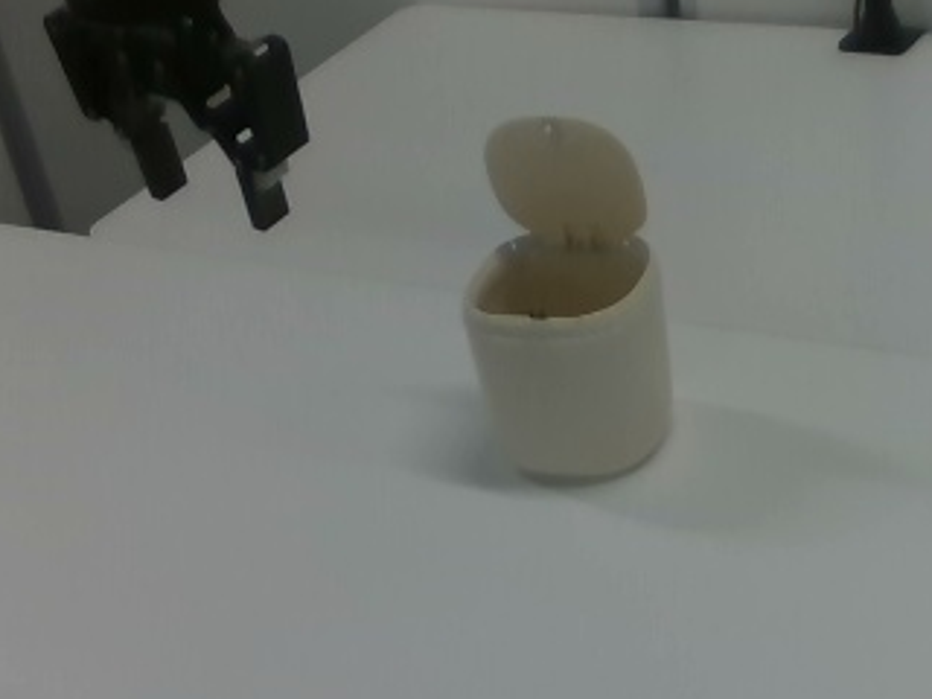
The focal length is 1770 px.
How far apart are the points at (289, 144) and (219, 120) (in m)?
0.035
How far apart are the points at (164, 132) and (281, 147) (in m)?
0.103
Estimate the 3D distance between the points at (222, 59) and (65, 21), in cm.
10.1
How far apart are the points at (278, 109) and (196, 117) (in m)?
0.044
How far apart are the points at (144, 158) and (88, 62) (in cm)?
5.5
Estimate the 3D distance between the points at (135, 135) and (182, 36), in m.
0.098
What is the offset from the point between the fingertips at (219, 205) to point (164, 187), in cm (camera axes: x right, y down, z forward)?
-3.2, -1.1, 1.2
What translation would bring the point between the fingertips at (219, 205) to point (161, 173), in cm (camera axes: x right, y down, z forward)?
-3.2, -1.8, 0.7
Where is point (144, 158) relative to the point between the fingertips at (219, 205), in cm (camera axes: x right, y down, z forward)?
-3.8, -2.3, -0.5
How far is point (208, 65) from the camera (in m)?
0.832
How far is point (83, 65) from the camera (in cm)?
88.8
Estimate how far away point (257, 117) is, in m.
0.831
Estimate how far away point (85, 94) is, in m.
0.900
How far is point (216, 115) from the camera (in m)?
0.849
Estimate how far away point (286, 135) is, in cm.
85.3
